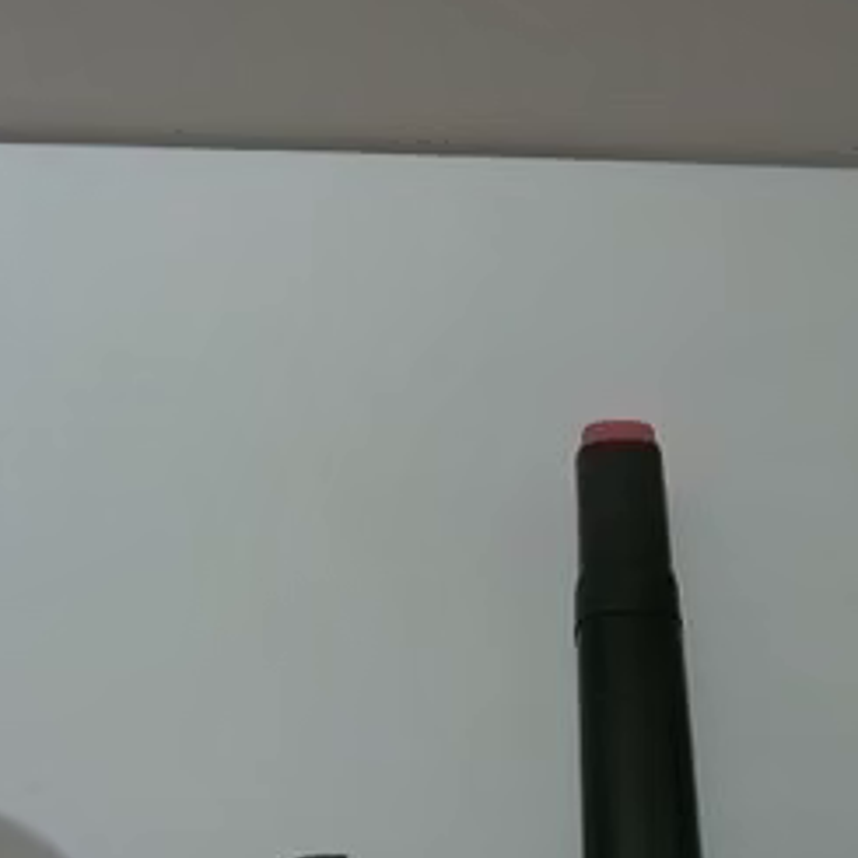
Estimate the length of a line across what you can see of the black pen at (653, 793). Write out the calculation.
Real size: about 1.5 cm
Edge pixels: (581, 795), (693, 792)
Apparent size = sqrt((693 - 581)^2 + (795 - 792)^2) = 112 px
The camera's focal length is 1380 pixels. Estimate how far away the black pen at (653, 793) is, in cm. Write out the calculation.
Depth = focal length * real size / apparent size = 1380 * 1.5 / 112 = 18.5 cm
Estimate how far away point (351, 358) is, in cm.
24.5
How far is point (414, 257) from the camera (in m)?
0.26
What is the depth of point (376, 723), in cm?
20.4
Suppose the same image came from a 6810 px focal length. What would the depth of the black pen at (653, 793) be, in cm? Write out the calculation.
Depth = focal length * real size / apparent size = 6810 * 1.5 / 112 = 91.2 cm
